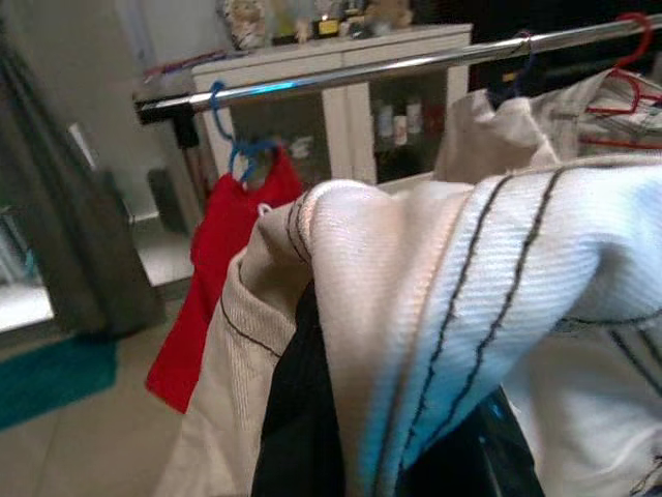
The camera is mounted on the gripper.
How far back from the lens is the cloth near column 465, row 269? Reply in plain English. The distance from the camera to the cloth near column 465, row 269 is 5.5 cm.
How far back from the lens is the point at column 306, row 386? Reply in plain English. The distance from the camera to the point at column 306, row 386 is 6.5 cm.
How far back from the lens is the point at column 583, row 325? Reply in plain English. The distance from the camera to the point at column 583, row 325 is 6.5 cm.
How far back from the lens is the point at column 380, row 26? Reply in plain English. The distance from the camera to the point at column 380, row 26 is 107.4 cm.
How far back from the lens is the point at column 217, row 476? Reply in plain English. The distance from the camera to the point at column 217, row 476 is 11.1 cm.
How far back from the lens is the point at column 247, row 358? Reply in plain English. The distance from the camera to the point at column 247, row 358 is 11.3 cm.
